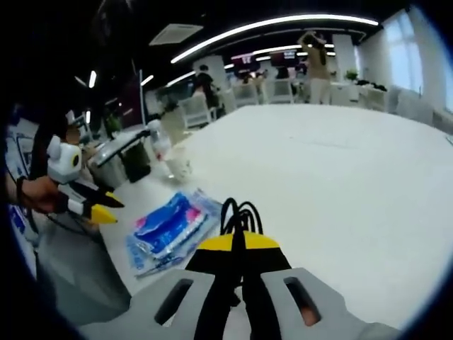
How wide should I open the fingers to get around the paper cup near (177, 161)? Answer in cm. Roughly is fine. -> 6 cm
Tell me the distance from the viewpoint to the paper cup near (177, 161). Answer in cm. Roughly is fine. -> 35 cm
